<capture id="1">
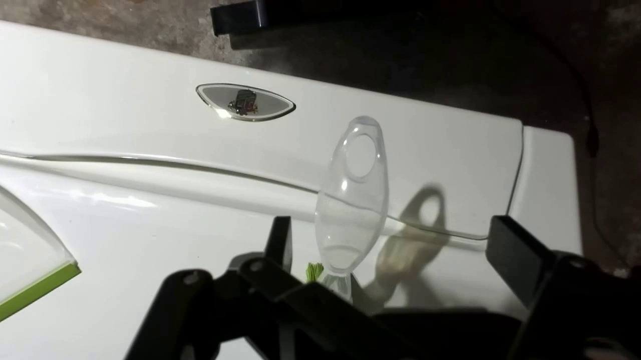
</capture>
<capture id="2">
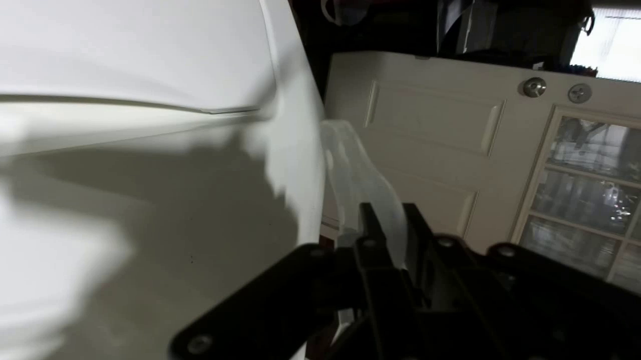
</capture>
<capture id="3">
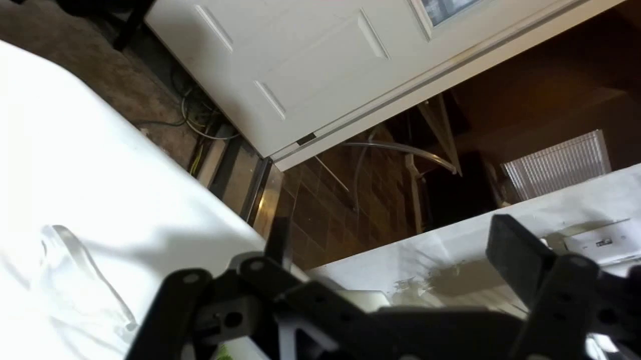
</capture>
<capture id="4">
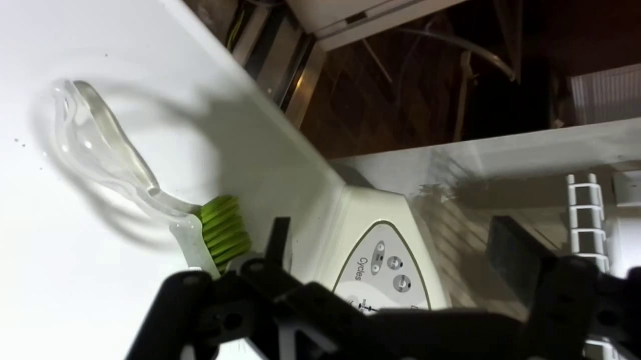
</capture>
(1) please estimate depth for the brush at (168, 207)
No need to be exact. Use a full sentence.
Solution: The brush at (168, 207) has a depth from the camera of 34 centimeters.
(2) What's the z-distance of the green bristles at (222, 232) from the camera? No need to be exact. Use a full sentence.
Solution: The camera is separated from the green bristles at (222, 232) by 37 centimeters.
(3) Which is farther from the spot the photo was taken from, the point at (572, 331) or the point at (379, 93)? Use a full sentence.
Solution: Given the point at (572, 331) and the point at (379, 93), the farther one from the lens is the point at (379, 93).
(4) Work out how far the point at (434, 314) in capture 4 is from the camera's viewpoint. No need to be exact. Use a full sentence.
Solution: The point at (434, 314) in capture 4 is at a depth of 9 centimeters.
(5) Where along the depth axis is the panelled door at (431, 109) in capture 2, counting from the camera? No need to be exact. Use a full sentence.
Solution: Measured from the camera, the panelled door at (431, 109) in capture 2 is 147 centimeters away.
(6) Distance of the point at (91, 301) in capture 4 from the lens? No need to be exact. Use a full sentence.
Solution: Measured from the camera, the point at (91, 301) in capture 4 is 28 centimeters away.
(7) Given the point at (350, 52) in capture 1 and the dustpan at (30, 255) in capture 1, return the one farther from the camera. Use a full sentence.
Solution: Measured from the camera, the farther of the point at (350, 52) in capture 1 and the dustpan at (30, 255) in capture 1 is the point at (350, 52) in capture 1.
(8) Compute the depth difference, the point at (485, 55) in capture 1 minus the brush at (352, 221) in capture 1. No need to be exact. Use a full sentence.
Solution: The point at (485, 55) in capture 1 sits deeper in the scene than the brush at (352, 221) in capture 1, by 86 centimeters.
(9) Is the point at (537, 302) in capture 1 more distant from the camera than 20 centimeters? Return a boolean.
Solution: false
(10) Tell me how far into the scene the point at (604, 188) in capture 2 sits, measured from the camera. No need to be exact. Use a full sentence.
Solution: The point at (604, 188) in capture 2 lies at roughly 124 centimeters from the camera.
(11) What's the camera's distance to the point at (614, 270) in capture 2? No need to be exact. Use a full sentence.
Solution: The point at (614, 270) in capture 2 has a depth from the camera of 128 centimeters.
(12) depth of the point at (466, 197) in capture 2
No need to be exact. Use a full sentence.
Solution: The camera is separated from the point at (466, 197) in capture 2 by 148 centimeters.
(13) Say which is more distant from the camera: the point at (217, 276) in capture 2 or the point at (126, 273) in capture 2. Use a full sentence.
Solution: Of the point at (217, 276) in capture 2 and the point at (126, 273) in capture 2, the one sitting further away is the point at (217, 276) in capture 2.
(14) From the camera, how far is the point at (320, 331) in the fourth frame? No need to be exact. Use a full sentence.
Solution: The scene depth at the point at (320, 331) in the fourth frame is 8 centimeters.
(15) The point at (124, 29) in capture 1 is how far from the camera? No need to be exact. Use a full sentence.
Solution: Relative to the camera, the point at (124, 29) in capture 1 sits at a depth of 116 centimeters.
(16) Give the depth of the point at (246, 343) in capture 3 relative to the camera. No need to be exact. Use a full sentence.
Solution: Looking through the camera, the point at (246, 343) in capture 3 is about 41 centimeters away.
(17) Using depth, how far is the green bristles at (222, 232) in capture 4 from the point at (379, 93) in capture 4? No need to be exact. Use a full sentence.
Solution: The direct distance between the green bristles at (222, 232) in capture 4 and the point at (379, 93) in capture 4 works out to 225 centimeters.
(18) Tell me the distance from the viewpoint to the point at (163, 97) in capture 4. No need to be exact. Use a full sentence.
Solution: The depth of the point at (163, 97) in capture 4 is 34 centimeters.
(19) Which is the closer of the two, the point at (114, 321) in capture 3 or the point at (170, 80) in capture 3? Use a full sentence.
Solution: The point at (114, 321) in capture 3 and the point at (170, 80) in capture 3 differ in depth, and the closer of them is the point at (114, 321) in capture 3.
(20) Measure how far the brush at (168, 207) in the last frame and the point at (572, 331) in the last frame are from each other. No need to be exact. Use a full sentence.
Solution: The actual distance between the brush at (168, 207) in the last frame and the point at (572, 331) in the last frame is close to 32 centimeters.
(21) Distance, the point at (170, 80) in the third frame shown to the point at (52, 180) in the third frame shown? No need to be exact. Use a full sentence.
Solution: Measured in 3D, the distance from the point at (170, 80) in the third frame shown to the point at (52, 180) in the third frame shown is 150 centimeters.
